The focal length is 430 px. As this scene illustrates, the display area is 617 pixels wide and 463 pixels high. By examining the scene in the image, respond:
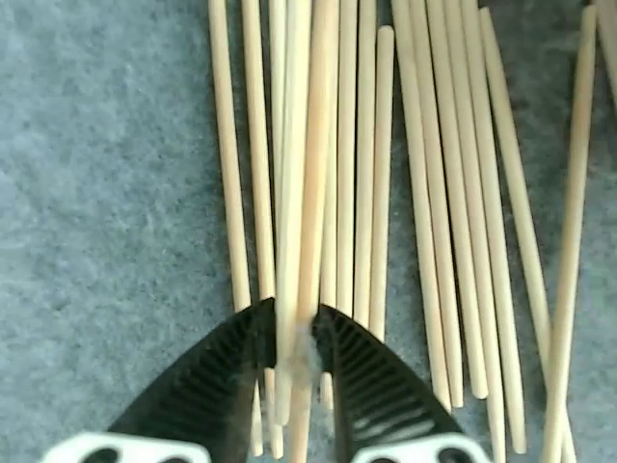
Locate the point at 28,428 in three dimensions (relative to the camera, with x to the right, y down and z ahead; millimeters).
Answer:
(-102, 69, 152)

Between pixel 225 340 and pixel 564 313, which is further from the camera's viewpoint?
pixel 564 313

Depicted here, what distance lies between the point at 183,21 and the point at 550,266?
0.513 ft

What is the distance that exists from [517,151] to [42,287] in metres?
0.17

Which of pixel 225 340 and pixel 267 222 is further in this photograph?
pixel 267 222

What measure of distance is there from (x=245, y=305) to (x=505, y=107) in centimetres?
11.4

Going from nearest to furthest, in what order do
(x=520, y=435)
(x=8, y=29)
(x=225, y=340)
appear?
(x=225, y=340) → (x=8, y=29) → (x=520, y=435)

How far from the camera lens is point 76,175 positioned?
5.78 inches

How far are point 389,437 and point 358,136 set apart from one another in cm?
10.1

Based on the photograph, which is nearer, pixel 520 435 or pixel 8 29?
pixel 8 29

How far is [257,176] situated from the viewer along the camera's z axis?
0.483ft

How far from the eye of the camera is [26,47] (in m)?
0.14

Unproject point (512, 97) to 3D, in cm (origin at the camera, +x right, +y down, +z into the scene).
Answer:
(6.9, -4.8, 15.6)

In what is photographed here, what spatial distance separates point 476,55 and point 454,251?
0.223 ft

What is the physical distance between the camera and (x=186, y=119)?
0.486 feet

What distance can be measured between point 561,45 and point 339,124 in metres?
0.09

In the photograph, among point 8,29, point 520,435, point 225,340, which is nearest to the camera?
point 225,340

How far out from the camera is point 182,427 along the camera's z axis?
0.263 ft

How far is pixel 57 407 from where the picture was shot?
152 mm

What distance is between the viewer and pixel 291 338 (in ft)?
0.39

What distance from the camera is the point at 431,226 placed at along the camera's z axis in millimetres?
155

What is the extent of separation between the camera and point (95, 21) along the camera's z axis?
0.14 meters

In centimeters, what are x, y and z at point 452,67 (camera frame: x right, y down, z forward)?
(4.6, -5.7, 14.9)
